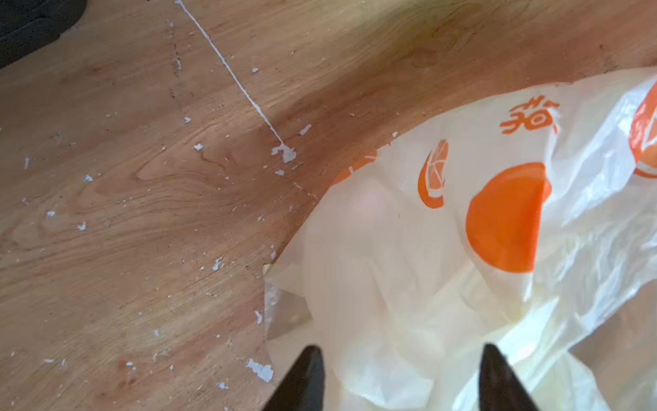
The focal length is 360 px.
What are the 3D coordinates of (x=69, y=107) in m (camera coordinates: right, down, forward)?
(-0.158, -0.060, 0.255)

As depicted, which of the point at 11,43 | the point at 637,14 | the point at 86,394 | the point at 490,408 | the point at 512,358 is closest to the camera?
the point at 490,408

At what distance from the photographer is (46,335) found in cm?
26.2

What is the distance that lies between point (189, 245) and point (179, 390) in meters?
0.09

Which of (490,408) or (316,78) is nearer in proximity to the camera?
(490,408)

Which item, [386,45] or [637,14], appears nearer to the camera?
[386,45]

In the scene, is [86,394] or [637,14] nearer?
[86,394]

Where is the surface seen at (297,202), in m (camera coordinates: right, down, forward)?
(-0.020, -0.004, 0.271)

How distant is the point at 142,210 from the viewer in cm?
26.2

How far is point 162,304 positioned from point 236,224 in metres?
0.06

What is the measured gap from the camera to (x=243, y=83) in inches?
10.35

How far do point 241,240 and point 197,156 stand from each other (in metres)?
0.06

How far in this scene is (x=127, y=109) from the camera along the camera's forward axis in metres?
0.26

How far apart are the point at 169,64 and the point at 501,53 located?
25.9 cm

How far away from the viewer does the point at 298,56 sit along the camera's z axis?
0.27m

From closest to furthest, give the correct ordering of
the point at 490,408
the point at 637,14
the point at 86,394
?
1. the point at 490,408
2. the point at 86,394
3. the point at 637,14

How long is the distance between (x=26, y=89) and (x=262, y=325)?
0.20 m

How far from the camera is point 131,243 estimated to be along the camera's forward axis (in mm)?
263

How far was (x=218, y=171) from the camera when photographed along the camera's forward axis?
0.27m

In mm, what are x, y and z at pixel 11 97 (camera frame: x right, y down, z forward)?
(-187, -63, 252)

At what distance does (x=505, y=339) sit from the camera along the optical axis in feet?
0.36

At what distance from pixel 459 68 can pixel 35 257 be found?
1.022ft

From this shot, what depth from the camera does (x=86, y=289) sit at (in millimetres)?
263
